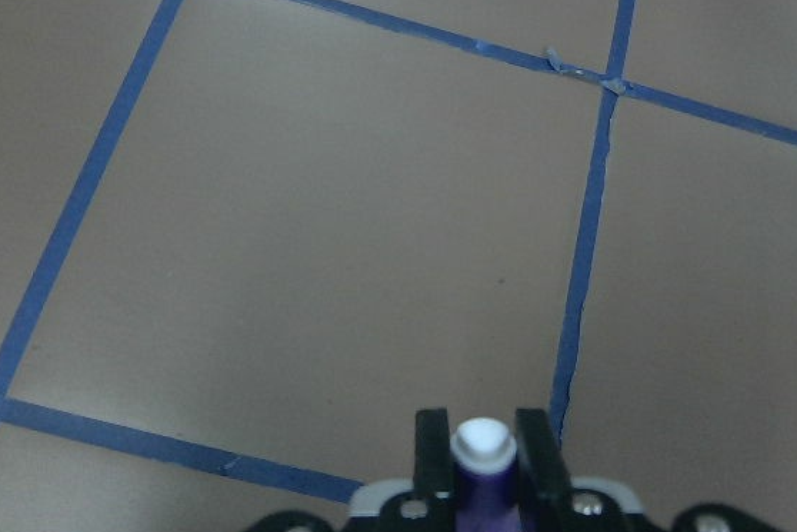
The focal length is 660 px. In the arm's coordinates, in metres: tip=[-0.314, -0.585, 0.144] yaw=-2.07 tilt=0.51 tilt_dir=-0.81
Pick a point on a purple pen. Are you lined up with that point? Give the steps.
Purple pen: at (484, 446)
Going straight down, the gripper lands at: (407, 460)
Offset right in the image ≈ -0.004 m
Offset up in the image ≈ 0.000 m
Image right, in the arm's axes = (cos(yaw), sin(yaw)) = (cos(-2.07), sin(-2.07)) = (-0.479, -0.878)
Image up, in the arm's axes = (-sin(yaw), cos(yaw)) = (0.878, -0.479)
Move = offset right × image right + offset up × image up = -0.004 × (-0.479, -0.878) + 0.000 × (0.878, -0.479) = (0.002, 0.004) m
Target = tip + move = (-0.314, -0.585) + (0.002, 0.004) = (-0.312, -0.581) m
Length of the move = √(0.002² + 0.004²) = 0.004 m
Lined up (within 0.02 m)? 0.004 < 0.02, so yes
